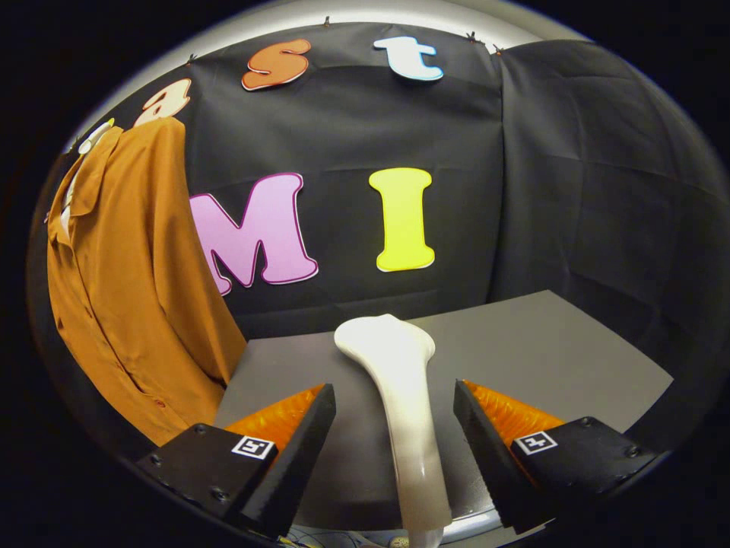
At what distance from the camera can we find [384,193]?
0.628m

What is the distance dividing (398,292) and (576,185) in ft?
2.257

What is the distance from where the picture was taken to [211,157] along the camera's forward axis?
1.601 feet

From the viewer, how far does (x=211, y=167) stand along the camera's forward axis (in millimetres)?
498

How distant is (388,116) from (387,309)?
0.651 metres

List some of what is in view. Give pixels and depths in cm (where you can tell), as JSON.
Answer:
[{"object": "white hanger", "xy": [92, 138]}, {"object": "orange-brown shirt", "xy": [130, 297]}, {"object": "grey table", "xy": [556, 350], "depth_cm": 21.2}, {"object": "black cloth wall", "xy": [586, 190], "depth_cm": 47.2}, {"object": "white garment steamer", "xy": [404, 396], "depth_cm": 16.6}]

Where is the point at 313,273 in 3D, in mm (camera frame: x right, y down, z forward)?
(-137, -2, 655)

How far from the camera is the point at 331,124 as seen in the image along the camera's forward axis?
0.539 metres

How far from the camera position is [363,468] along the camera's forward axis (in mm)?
138

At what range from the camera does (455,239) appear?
28.18 inches

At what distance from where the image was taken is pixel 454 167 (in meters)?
0.640

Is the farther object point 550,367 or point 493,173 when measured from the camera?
point 493,173

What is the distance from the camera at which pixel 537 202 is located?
624 mm

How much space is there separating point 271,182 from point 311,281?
31.7cm

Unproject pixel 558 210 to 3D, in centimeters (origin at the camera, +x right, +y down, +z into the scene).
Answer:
(58.6, -23.7, 57.5)

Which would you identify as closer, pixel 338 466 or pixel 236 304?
pixel 338 466

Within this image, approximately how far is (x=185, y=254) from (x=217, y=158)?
18.31 inches

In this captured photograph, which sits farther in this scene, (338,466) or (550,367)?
(550,367)
